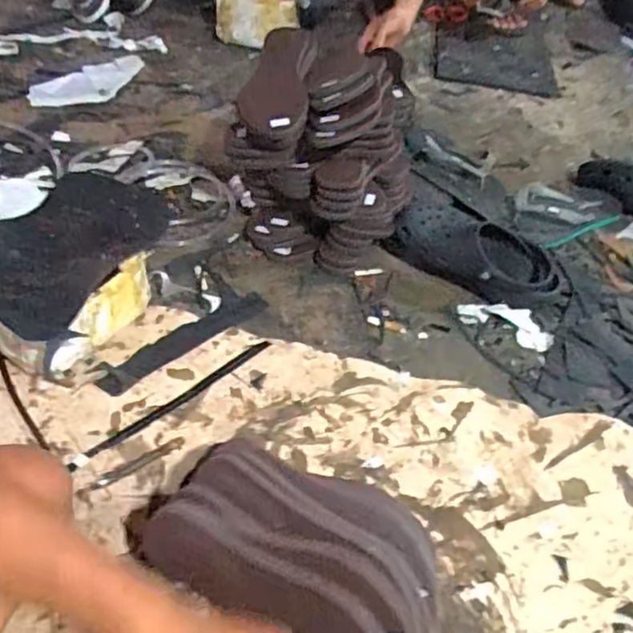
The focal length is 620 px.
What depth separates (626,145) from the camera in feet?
4.216

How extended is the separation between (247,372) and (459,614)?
36.3 centimetres

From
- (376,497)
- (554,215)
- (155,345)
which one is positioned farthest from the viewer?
(554,215)

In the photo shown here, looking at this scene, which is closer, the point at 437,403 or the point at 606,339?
the point at 437,403

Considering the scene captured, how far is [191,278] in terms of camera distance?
0.908 metres

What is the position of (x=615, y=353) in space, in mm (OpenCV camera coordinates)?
(402, 50, 838)

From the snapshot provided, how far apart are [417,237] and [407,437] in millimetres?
320

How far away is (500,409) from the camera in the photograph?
30.39 inches

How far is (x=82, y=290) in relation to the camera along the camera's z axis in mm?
707

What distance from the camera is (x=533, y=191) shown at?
1.061 meters

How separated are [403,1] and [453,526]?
1173 mm

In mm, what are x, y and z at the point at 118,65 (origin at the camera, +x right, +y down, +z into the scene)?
(-433, -550, 1367)

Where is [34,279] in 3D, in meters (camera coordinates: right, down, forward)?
(-0.317, -0.042, 0.702)

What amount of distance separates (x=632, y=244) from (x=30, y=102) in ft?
3.805

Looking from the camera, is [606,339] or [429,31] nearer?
[606,339]

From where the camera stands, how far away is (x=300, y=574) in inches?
20.42

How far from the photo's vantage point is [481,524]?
66.9 cm

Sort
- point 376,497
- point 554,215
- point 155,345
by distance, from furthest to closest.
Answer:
point 554,215 > point 155,345 > point 376,497

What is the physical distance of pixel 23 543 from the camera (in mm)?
347

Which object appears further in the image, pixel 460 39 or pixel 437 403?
pixel 460 39

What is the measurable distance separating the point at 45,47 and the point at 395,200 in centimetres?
97.7

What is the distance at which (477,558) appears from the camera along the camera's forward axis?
644 millimetres

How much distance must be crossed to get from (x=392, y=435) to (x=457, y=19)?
1.347 m
